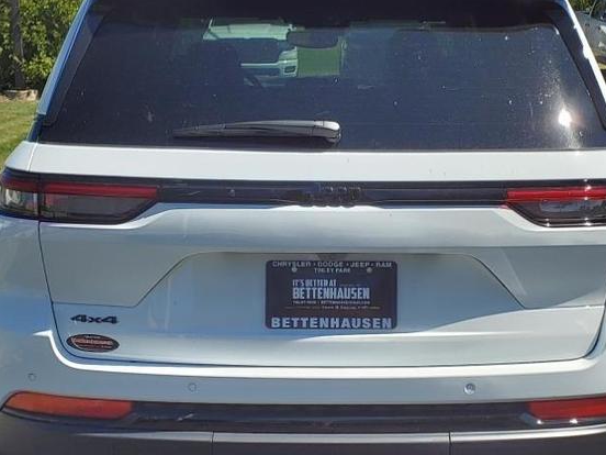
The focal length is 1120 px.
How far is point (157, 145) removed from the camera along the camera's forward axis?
9.91 feet

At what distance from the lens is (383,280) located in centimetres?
300

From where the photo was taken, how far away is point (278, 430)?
298 cm

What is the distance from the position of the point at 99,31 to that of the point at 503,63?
1167 millimetres

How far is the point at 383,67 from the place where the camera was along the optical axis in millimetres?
3155

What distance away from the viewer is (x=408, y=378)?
2.98m

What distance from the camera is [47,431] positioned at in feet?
10.0

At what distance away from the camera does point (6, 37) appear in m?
20.7

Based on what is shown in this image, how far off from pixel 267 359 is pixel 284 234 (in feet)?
1.12

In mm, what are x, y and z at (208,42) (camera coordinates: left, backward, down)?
(274, -3241, -535)

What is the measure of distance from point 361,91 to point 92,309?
948mm

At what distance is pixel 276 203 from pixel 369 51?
22.5 inches

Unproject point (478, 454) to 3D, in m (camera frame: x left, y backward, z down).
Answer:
(-0.47, -2.97, 0.60)

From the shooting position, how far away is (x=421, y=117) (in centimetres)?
308

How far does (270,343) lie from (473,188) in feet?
2.23

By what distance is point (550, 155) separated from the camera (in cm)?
303

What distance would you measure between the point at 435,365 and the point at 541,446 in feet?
1.18

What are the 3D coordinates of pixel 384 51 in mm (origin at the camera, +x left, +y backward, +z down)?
(-234, -3197, -505)
